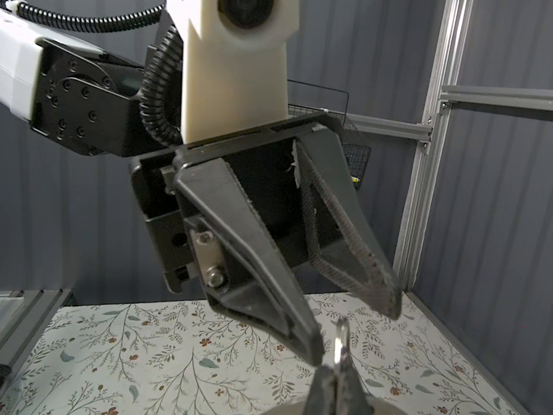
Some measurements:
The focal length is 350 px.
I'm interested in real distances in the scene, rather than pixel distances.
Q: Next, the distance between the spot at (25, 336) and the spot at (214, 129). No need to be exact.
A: Estimated: 0.61 metres.
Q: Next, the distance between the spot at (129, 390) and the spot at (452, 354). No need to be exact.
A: Estimated: 0.54 metres.
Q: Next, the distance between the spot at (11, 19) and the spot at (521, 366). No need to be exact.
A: Estimated: 0.77 metres.
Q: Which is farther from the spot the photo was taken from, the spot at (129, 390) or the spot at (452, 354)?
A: The spot at (452, 354), I'd say.
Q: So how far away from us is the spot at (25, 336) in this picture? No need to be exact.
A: 0.63 metres, roughly.
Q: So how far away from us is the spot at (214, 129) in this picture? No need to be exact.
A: It's 0.18 metres away.
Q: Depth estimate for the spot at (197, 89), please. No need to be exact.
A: 0.16 metres from the camera.
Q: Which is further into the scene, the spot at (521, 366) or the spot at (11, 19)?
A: The spot at (521, 366) lies farther out.
